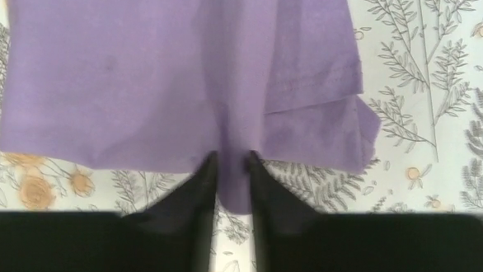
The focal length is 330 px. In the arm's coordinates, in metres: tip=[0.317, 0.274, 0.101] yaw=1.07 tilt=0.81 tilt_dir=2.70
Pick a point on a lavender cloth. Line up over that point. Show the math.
Lavender cloth: pixel (175, 38)
Spot straight below the gripper: (241, 136)
Error right in the image ≈ -0.038 m
Error up in the image ≈ 0.063 m
Image right, in the arm's axes = (cos(yaw), sin(yaw)) = (cos(1.07), sin(1.07)) = (0.480, 0.877)
Image up, in the arm's axes = (-sin(yaw), cos(yaw)) = (-0.877, 0.480)
Move = error right · image right + error up · image up = -0.038 · (0.480, 0.877) + 0.063 · (-0.877, 0.480) = (-0.073, -0.003) m
Goal = tip + move = (0.317, 0.274) + (-0.073, -0.003) = (0.244, 0.271) m
Distance to move = √((-0.073)² + (-0.003)²) = 0.073 m
Lined up before the move (within 0.02 m)? 0.073 ≥ 0.02, so no
